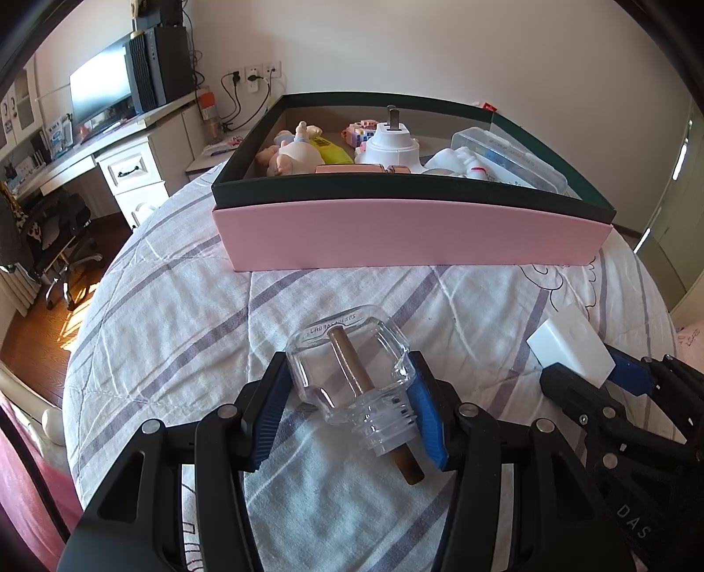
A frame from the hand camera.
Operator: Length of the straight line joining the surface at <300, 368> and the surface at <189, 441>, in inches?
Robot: About 2.1 in, straight-line.
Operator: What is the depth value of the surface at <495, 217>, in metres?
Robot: That's 0.129 m.
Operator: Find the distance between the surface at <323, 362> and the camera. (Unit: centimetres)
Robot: About 10.7 cm from the camera.
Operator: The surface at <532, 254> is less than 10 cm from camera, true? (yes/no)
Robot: no
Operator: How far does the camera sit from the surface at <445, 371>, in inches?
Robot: Looks like 4.5 in.
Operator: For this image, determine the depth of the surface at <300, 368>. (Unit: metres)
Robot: Roughly 0.106 m from the viewpoint.
